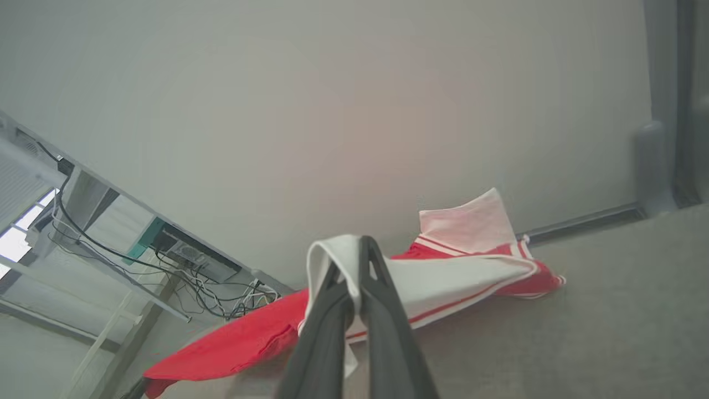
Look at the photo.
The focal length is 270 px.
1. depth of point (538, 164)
39.8 centimetres
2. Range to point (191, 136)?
48.0 centimetres
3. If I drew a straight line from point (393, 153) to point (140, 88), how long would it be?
41.6 centimetres
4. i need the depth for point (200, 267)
120.3 centimetres
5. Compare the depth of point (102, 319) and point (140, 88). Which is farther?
point (102, 319)
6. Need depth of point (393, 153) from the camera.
43.5 centimetres
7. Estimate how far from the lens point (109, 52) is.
38.8 centimetres
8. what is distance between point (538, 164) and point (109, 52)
65.7 centimetres
